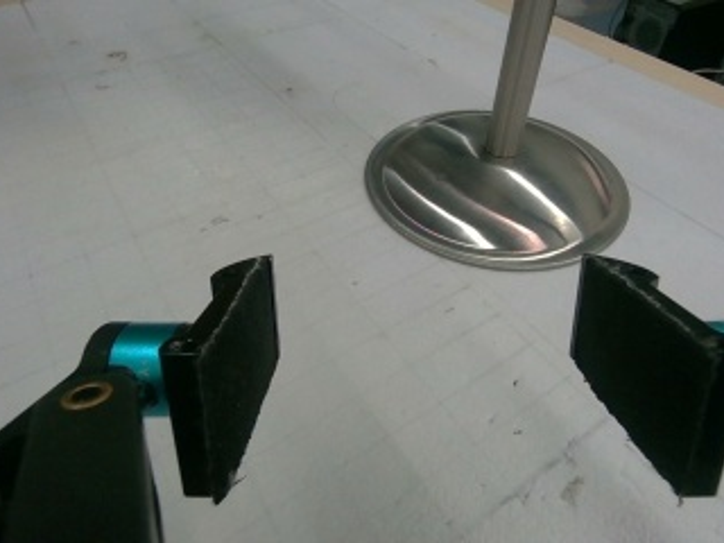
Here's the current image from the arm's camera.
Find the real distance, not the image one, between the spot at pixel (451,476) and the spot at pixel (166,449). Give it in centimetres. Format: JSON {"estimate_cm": 9.9}
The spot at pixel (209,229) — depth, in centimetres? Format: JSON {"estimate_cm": 25.2}
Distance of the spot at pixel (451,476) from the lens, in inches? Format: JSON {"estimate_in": 6.5}
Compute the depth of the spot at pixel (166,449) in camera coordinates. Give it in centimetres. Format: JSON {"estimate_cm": 17.2}
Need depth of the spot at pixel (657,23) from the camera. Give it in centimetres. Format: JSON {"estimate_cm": 148.7}
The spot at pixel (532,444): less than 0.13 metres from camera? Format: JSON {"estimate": false}
